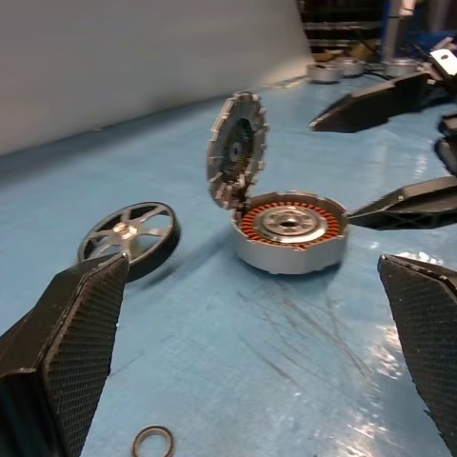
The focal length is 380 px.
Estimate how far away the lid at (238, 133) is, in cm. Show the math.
Real size ≈ 9.0 cm
Edges: (226, 209), (246, 91)
Size in pixels = √((246 − 226)² + (209 − 91)²) = 120 px
Distance = focal length × real size ÷ size in pixels = 380 × 9.0 ÷ 120 = 28.5 cm
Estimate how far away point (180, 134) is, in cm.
60.5
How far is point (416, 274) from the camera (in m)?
0.089
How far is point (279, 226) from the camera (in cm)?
30.2
